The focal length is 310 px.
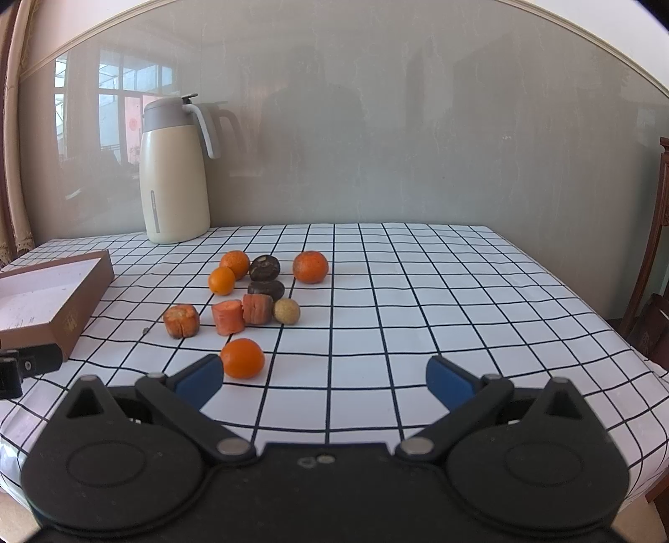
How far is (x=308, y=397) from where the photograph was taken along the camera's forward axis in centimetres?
21.5

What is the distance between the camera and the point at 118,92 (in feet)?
1.620

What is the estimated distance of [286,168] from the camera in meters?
0.580

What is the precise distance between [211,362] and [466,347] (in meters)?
0.225

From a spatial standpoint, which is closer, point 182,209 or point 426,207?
point 182,209

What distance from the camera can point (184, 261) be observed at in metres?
0.454

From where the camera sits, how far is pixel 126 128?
0.534 meters

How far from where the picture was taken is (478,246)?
1.611ft

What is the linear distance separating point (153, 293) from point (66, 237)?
60.7 cm

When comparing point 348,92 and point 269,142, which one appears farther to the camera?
point 269,142

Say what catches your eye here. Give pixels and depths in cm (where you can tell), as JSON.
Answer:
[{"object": "cut chunk", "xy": [181, 320], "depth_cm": 27.2}, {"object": "cream thermos jug", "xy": [174, 171], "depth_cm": 48.0}, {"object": "wooden chair", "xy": [642, 280]}, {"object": "shallow brown box", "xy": [86, 288], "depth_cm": 29.9}]

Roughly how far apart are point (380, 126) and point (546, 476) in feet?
1.986

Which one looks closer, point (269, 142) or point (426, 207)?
point (269, 142)

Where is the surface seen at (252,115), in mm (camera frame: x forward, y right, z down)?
(534, -145, -327)

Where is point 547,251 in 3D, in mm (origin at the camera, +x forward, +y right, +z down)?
(623, 544, -78)

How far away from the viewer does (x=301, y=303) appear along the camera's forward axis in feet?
1.108

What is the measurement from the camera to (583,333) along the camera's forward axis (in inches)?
9.84

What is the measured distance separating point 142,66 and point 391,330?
0.730 metres
